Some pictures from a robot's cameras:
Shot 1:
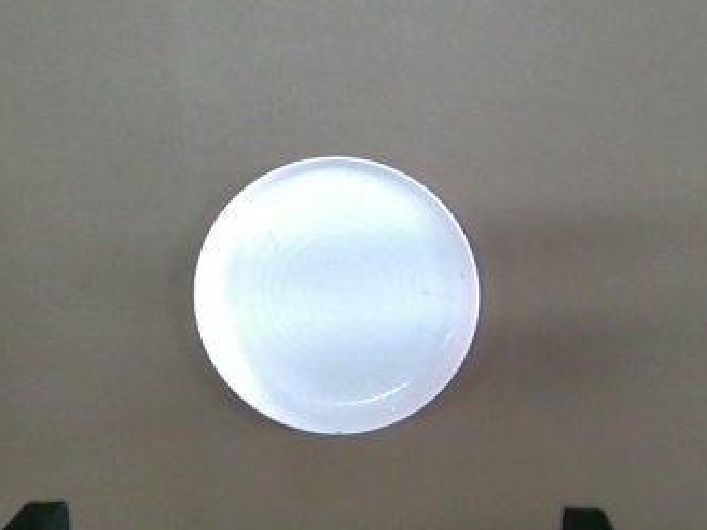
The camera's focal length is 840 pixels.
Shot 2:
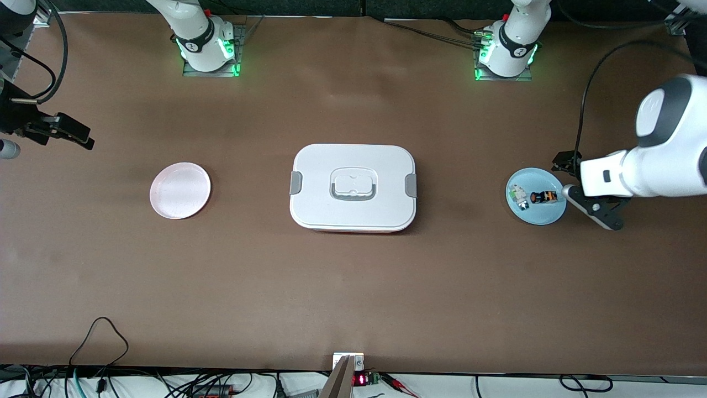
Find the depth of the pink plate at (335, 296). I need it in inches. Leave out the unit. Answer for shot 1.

22.1

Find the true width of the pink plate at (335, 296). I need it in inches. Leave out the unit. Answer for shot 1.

7.3

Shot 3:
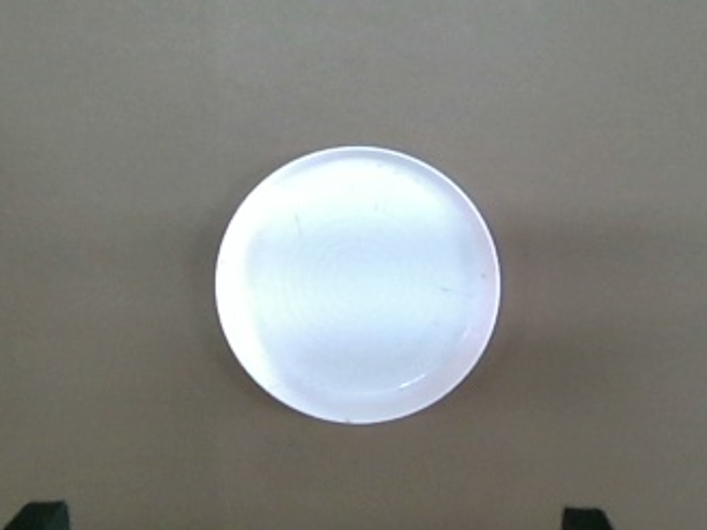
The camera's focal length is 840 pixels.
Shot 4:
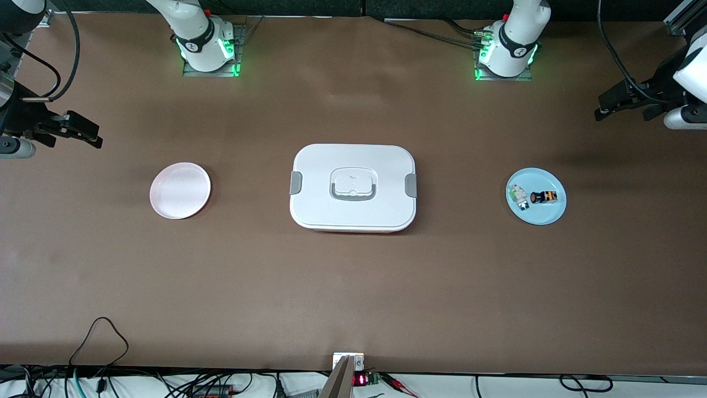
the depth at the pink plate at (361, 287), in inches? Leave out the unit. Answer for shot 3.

22.1

